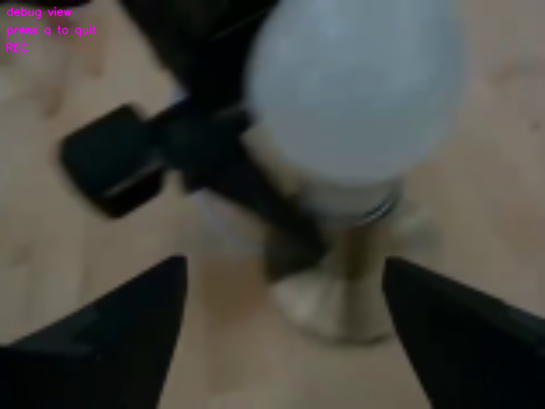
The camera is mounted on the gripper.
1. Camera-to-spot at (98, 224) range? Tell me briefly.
Maybe 26.3 cm.
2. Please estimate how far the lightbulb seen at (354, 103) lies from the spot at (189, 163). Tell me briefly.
~8.3 cm
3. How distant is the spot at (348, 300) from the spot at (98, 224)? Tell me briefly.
18.4 cm or so.
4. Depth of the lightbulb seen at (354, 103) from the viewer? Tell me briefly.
Roughly 9.6 cm.
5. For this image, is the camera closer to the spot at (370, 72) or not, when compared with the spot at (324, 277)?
yes
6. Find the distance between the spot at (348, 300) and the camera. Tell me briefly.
Maybe 20.0 cm.
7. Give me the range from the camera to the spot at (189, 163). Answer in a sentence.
The depth is 15.6 cm.
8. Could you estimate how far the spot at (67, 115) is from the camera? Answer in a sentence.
The depth is 33.9 cm.
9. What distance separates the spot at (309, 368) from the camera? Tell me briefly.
Roughly 18.6 cm from the viewpoint.
